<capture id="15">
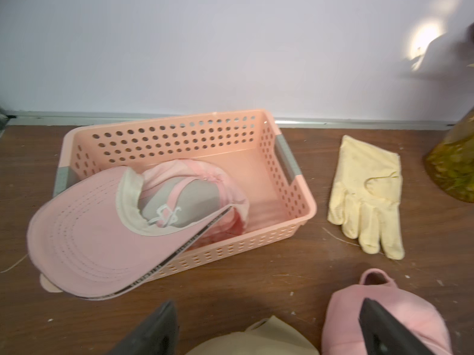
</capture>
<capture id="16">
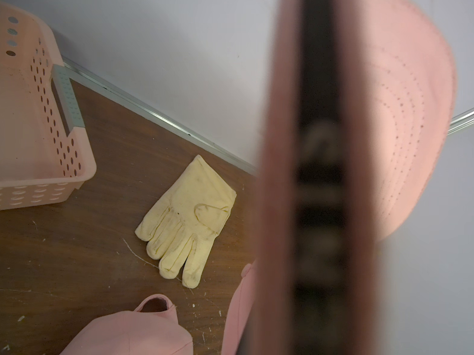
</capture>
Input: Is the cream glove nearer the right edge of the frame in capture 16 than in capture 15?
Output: No.
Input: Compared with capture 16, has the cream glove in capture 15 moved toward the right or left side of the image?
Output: Right.
